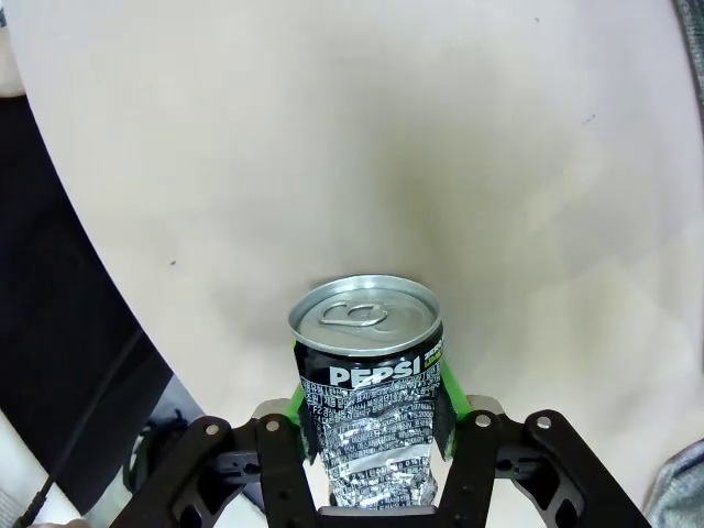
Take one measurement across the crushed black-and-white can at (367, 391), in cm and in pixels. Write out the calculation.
Physical span ≈ 4.3 cm
Opposite edges: (306, 398), (438, 385)
Apparent span = √((438 - 306)² + (398 - 385)²) = 133 px
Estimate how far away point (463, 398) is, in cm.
11.9
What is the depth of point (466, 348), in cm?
16.2
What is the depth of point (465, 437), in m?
0.10
